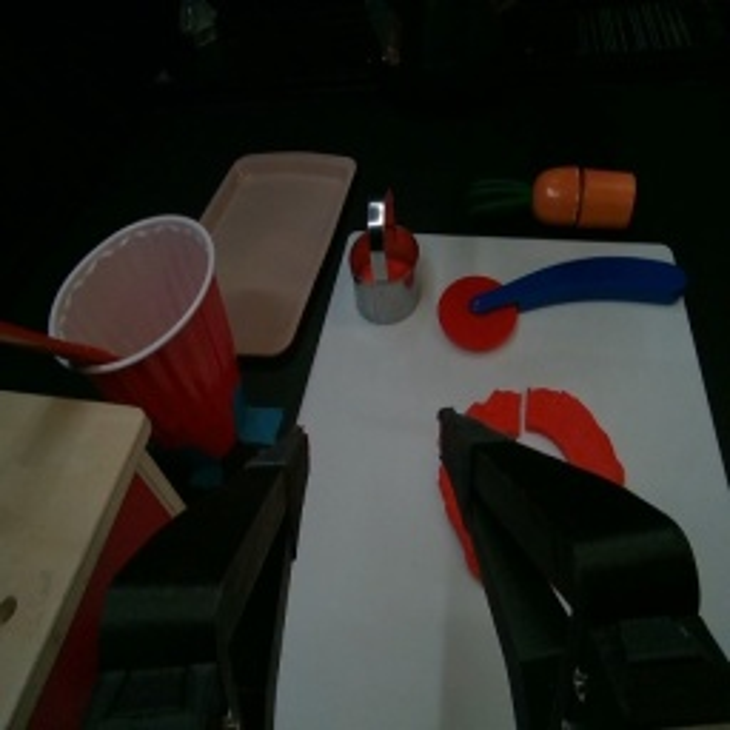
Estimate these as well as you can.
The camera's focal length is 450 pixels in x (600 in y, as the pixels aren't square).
> How much more distant than pixel (18, 605) is pixel (346, 466)? A rough figure will do.
13 centimetres.
> How far into the scene is pixel (420, 580), counting from the camera? A rough figure will do.
26 centimetres.
> Who is nearer to the camera, pixel (420, 215) or pixel (323, 528)?
Pixel (323, 528).
> how far away is pixel (503, 283) from the camera in this shot
A rough figure will do.
36 centimetres.
